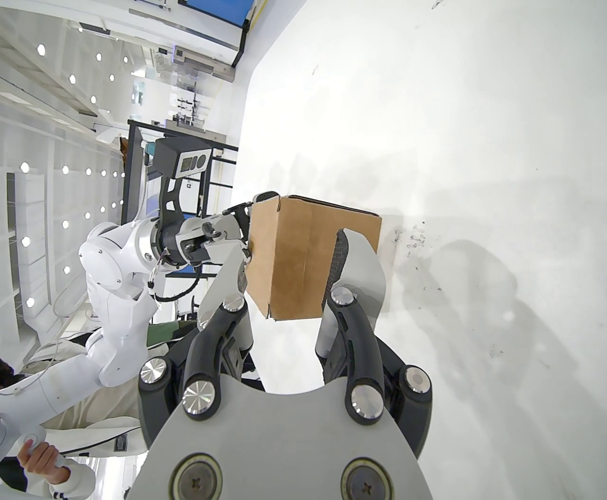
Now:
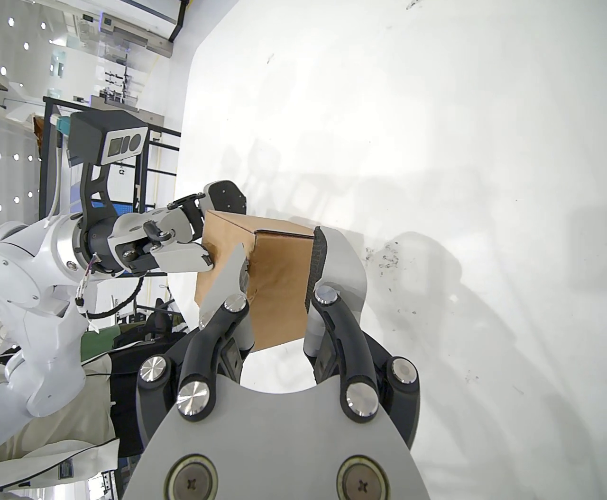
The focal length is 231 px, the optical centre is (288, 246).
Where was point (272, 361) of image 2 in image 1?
[307, 346]
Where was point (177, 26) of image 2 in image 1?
[239, 53]
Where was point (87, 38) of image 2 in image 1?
[162, 69]
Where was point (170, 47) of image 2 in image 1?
[232, 72]
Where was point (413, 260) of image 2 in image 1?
[439, 238]
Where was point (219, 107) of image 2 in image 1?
[270, 119]
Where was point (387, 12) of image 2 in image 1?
[414, 14]
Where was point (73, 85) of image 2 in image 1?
[151, 111]
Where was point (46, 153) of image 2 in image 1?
[129, 170]
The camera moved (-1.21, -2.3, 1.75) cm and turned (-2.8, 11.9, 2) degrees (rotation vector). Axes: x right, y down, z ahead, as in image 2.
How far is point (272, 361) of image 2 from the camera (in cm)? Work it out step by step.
Match in image 1: (307, 346)
Lens distortion: small
Corrected for the turn = (307, 346) rotated by (2.8, -11.9, -2) degrees = (262, 333)
Shift in y = 333 - 361 = -28 px
Pixels from centre = 333 - 246 = 87 px
Depth = (focal length · move down - pixels from centre · move ahead) / shift = (231 · (-2.3) - 87 · 1.75) / (-28) = (-531.3 - 152.25) / (-28) = -683.55 / (-28) = 24.4 cm
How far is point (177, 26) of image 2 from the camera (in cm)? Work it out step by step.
Match in image 1: (239, 53)
Lens distortion: too large to triangulate
Depth by eye ≈ 311.0 cm
